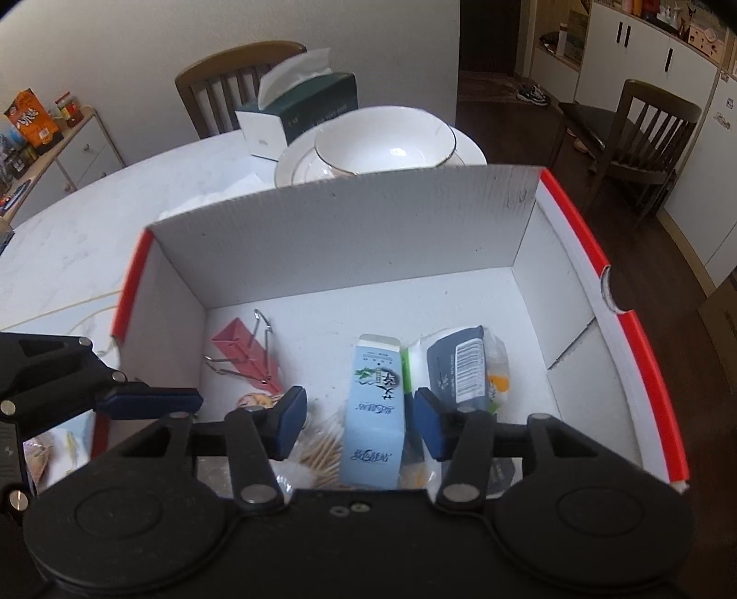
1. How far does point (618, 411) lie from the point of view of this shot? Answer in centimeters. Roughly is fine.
That's 14 cm.
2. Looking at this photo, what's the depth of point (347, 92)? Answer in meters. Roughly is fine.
About 0.39 m.
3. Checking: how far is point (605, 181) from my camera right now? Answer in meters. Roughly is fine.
Approximately 1.42 m.
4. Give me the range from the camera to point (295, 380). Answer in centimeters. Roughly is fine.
About 24 cm from the camera.
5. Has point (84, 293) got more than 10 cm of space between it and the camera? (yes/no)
yes
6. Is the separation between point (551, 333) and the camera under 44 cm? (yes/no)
yes
